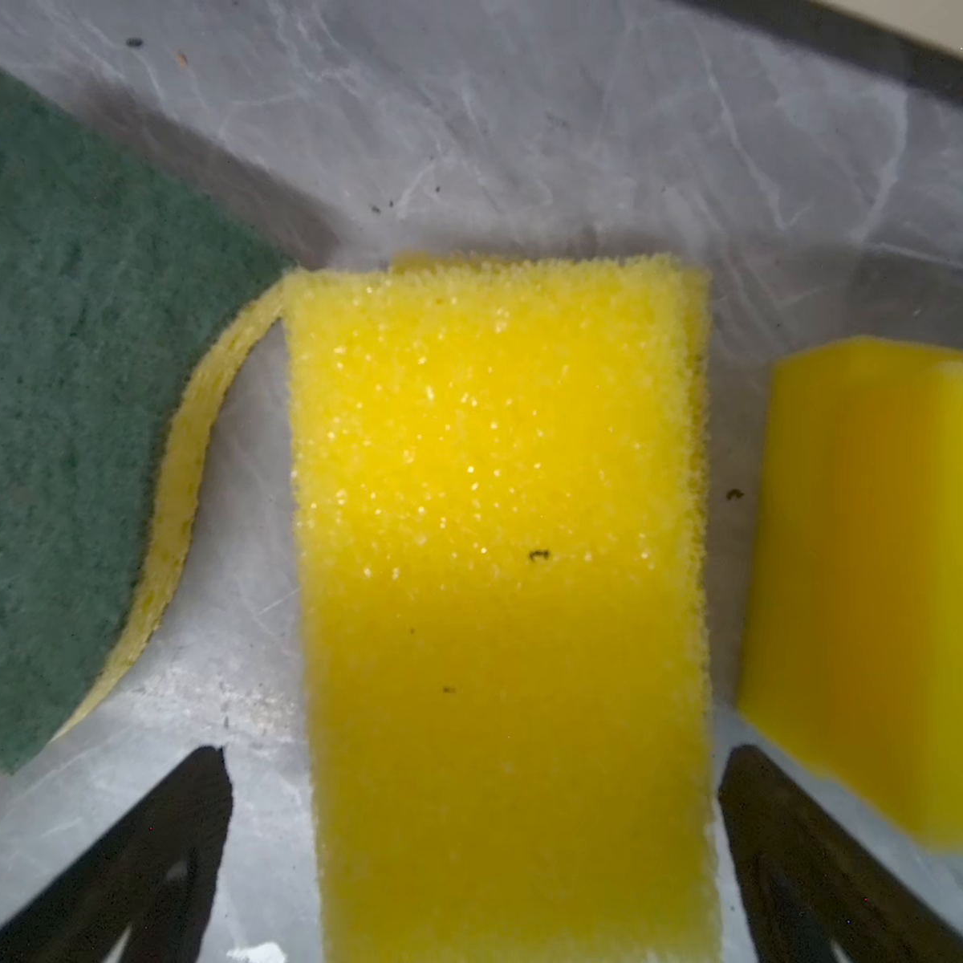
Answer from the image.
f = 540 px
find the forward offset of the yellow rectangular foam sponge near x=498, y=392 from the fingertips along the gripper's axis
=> 2.3 cm
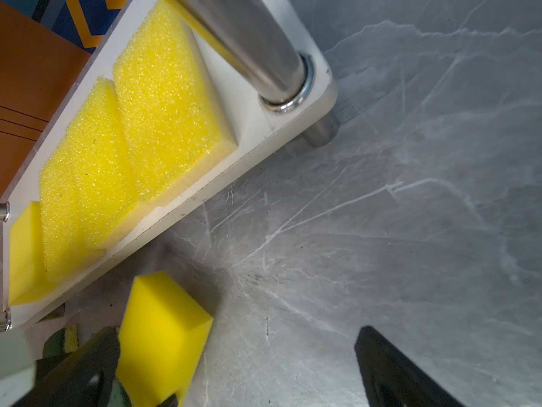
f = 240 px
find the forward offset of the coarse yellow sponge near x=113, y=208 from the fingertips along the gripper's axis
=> 8.5 cm
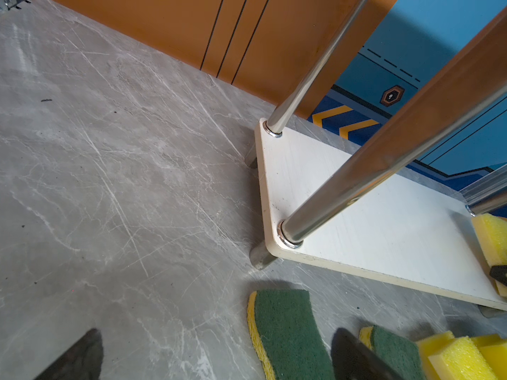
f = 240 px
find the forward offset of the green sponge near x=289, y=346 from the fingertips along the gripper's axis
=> 8.2 cm
